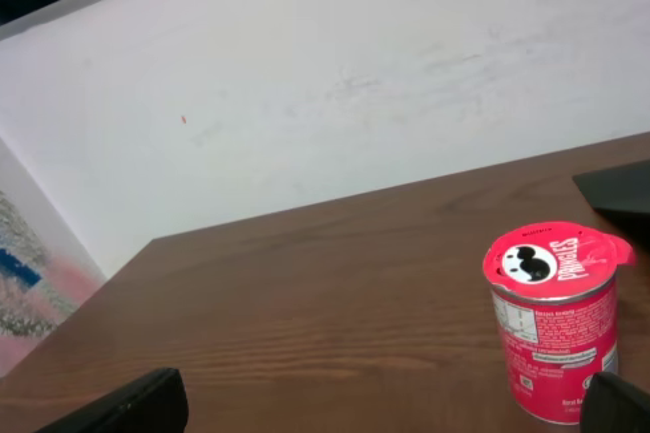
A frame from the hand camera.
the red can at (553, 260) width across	0.064 m.
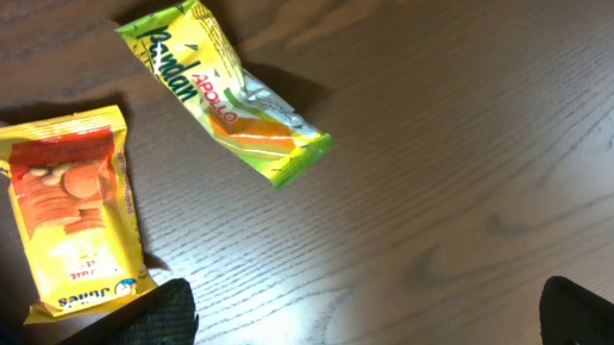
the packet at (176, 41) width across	0.039 m.
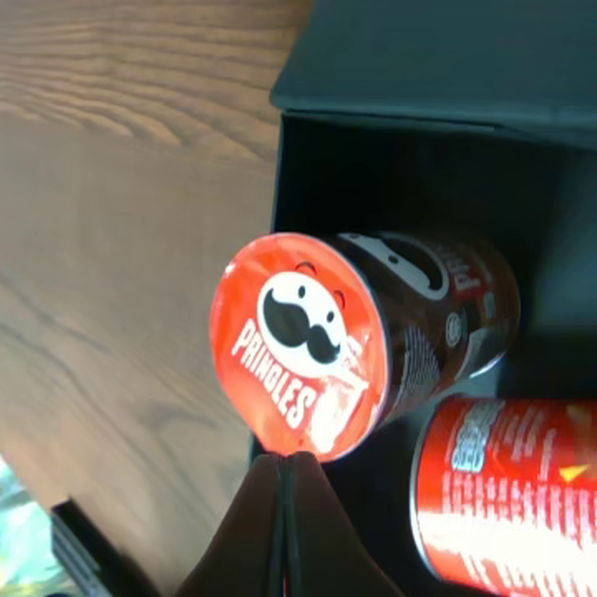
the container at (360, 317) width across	0.059 m.
